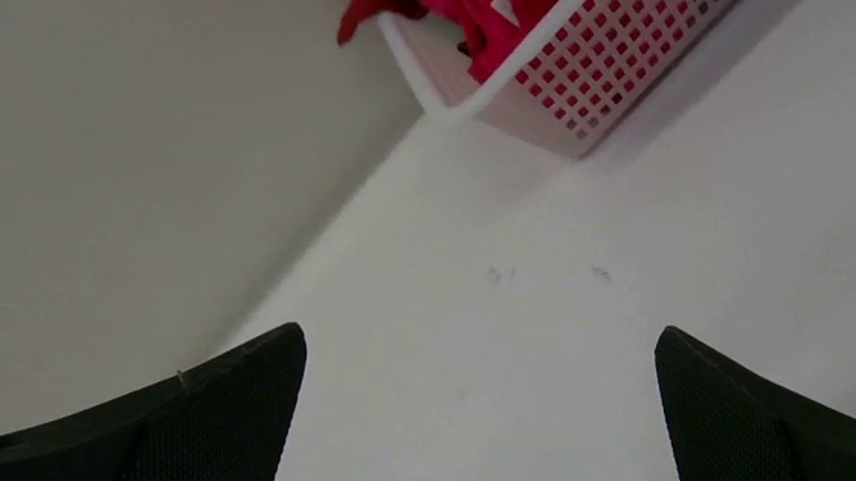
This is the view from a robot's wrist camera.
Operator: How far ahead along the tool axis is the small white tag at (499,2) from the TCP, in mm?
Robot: 258 millimetres from the fingertips.
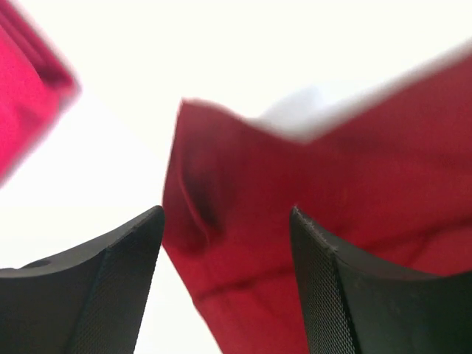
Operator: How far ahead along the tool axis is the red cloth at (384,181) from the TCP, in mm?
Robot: 35 millimetres from the fingertips.
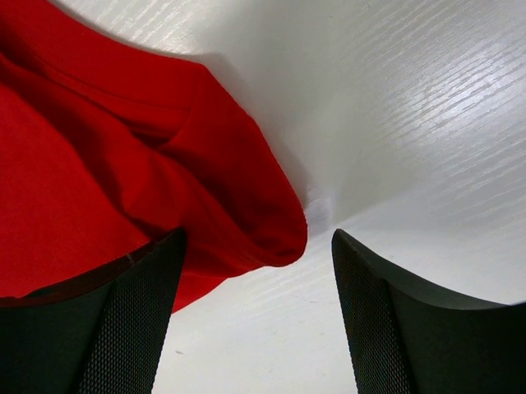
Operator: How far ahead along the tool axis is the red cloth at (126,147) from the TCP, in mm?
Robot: 20 millimetres from the fingertips.
